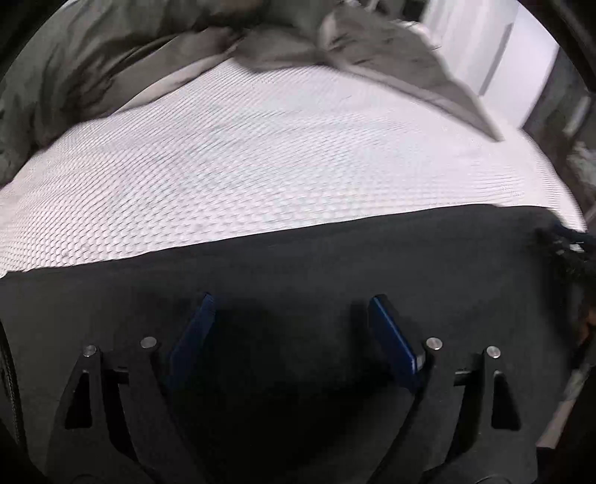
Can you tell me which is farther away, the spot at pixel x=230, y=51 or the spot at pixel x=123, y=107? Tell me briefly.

I think the spot at pixel x=230, y=51.

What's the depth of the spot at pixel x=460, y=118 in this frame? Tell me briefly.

The camera is 37.3 cm from the spot at pixel x=460, y=118.

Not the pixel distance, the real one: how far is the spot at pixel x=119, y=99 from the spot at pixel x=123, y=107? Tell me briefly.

It's about 1.9 cm.

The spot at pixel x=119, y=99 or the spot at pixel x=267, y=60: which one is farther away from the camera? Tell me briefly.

Probably the spot at pixel x=267, y=60.

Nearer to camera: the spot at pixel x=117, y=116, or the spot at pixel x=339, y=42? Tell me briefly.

Closer: the spot at pixel x=117, y=116

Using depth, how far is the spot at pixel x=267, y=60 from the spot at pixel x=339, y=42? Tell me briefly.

Straight line: 18.3 cm.

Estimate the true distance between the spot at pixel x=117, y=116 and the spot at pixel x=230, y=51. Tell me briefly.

Estimated: 29.1 cm.

